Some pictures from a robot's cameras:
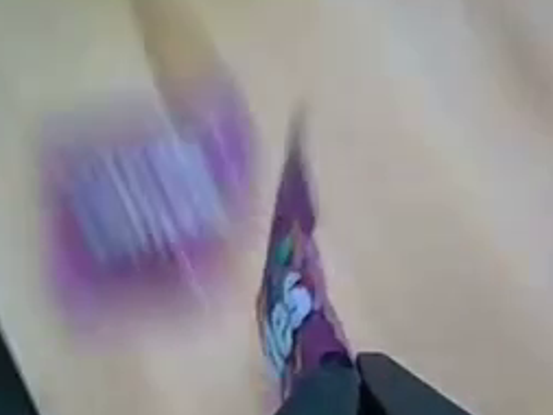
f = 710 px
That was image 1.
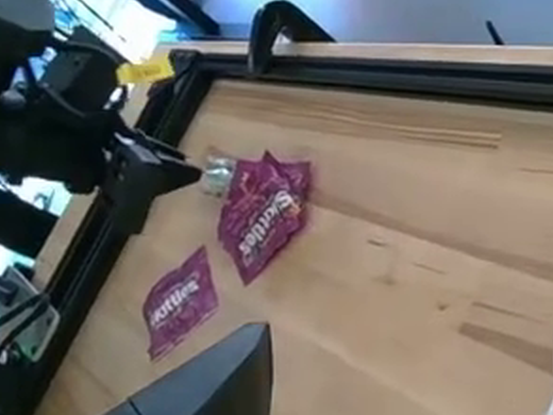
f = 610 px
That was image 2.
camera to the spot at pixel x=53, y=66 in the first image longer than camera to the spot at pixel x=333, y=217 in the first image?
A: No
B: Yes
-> B
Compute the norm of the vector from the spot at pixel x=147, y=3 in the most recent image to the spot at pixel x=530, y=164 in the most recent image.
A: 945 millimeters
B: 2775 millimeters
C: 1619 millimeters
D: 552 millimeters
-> B
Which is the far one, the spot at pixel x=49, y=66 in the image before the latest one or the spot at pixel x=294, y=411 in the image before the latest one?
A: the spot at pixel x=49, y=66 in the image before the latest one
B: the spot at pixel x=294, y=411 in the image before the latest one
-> A
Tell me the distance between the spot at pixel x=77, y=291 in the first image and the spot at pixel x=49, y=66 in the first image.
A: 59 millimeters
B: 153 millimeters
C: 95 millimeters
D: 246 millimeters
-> C
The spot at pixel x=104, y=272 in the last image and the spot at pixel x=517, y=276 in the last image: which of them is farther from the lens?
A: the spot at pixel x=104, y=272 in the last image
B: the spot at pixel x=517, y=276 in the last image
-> A
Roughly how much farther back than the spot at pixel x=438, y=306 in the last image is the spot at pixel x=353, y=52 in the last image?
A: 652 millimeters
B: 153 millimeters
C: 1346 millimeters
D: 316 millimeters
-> B
